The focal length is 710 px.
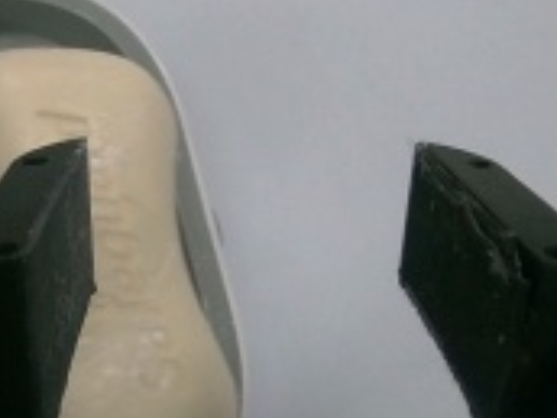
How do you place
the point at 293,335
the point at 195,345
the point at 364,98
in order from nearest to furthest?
the point at 195,345
the point at 293,335
the point at 364,98

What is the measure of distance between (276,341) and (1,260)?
123 millimetres

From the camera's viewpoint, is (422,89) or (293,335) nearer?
(293,335)

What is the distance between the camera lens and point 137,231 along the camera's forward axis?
0.406ft

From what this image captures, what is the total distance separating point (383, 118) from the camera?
0.708 feet

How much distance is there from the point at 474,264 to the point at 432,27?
0.505 ft

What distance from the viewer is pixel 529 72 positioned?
0.769 feet

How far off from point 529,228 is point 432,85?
0.146 meters

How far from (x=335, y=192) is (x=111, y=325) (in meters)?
0.105

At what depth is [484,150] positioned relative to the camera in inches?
8.74

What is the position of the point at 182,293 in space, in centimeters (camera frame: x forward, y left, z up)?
(12.4, 1.7, -1.5)

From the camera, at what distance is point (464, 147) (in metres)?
0.221

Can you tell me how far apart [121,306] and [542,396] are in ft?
0.211

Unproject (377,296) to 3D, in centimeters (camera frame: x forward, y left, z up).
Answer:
(20.1, -2.7, -2.5)

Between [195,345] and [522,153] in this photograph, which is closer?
[195,345]

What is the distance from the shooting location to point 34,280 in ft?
0.251

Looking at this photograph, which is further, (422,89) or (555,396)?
(422,89)

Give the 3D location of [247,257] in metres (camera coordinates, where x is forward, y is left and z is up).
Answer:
(0.193, 0.009, -0.013)

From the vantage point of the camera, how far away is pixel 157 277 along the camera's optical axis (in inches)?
4.76

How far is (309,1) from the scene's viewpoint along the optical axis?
21.9cm

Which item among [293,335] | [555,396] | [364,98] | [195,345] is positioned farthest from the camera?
[364,98]

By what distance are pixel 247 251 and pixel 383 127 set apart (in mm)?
58

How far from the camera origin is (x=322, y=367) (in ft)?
0.626
